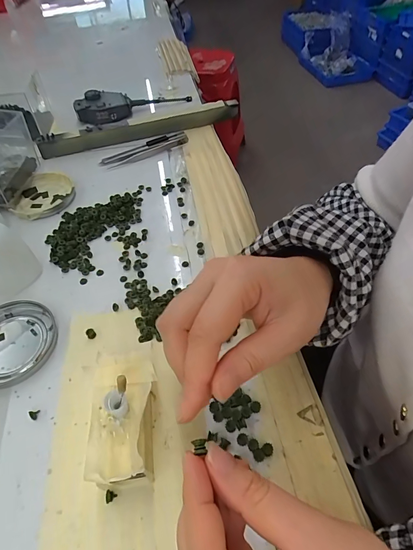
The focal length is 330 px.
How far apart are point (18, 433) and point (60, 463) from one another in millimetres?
41

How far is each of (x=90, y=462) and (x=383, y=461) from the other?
9.63 inches

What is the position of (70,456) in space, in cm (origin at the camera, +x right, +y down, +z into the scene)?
(-9.5, 12.7, 23.3)

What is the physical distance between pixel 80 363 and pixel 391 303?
244 mm

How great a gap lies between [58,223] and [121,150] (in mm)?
158

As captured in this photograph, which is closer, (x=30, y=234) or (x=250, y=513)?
(x=250, y=513)

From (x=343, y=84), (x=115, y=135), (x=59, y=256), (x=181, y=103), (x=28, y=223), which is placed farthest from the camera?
(x=343, y=84)

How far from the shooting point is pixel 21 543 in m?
0.203

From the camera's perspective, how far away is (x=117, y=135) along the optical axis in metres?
0.476

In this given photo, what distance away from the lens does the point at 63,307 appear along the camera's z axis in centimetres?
31.0

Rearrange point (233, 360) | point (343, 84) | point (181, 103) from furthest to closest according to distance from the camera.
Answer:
point (343, 84) > point (181, 103) > point (233, 360)

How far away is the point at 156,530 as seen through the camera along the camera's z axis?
0.672ft

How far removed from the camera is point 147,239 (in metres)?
0.365

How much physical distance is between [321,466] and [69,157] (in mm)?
477

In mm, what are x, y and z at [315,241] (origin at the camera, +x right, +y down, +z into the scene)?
(71, -22, 217)

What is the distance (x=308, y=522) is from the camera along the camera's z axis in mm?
140

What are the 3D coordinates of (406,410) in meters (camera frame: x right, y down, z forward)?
(0.136, 0.092, 0.226)

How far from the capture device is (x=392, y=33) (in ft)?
6.872

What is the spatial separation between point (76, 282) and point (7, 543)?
0.663 feet

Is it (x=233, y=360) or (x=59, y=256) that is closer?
(x=233, y=360)

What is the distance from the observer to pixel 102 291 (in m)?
0.322

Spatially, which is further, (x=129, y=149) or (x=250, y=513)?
(x=129, y=149)

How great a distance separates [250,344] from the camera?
0.593 ft
